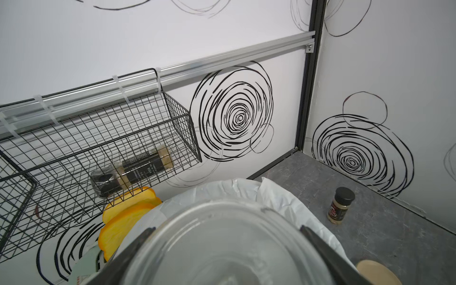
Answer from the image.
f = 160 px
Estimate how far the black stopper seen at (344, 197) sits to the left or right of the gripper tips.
About 11.7 in to the right, I think.
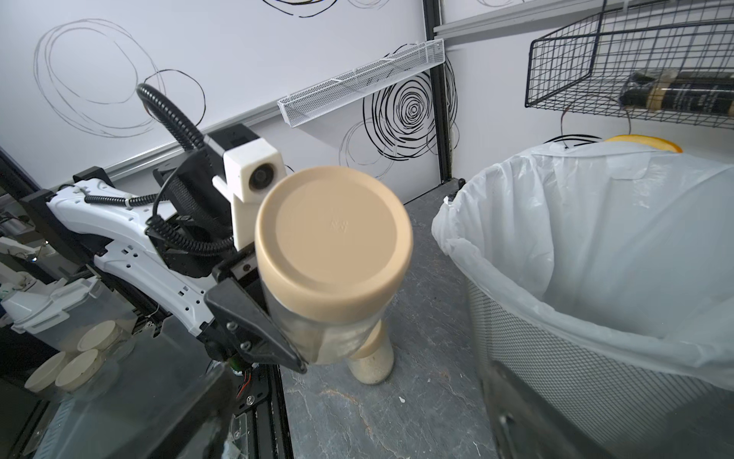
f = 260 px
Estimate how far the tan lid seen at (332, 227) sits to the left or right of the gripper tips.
About 0.6 in to the left, I think.
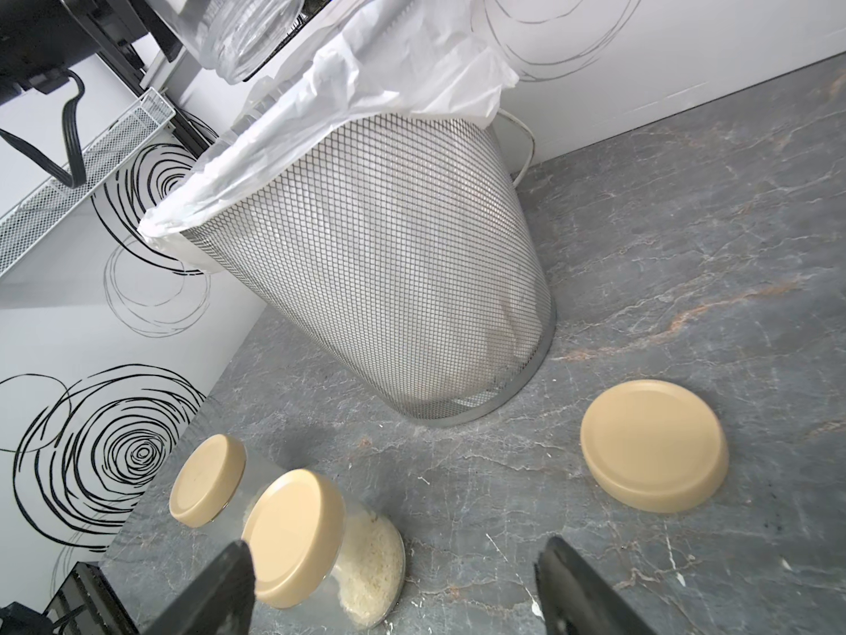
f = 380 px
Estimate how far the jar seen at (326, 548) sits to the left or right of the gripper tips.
About 1.9 in to the left, I think.
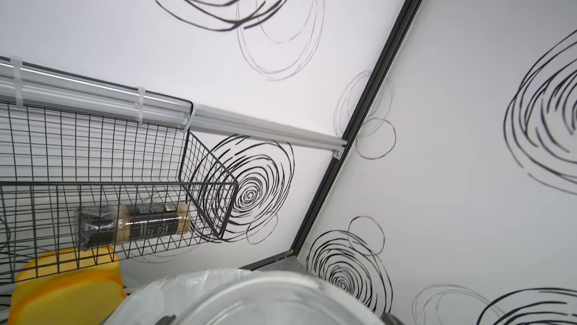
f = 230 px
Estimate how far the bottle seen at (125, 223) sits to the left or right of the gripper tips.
About 6.0 in to the left, I think.
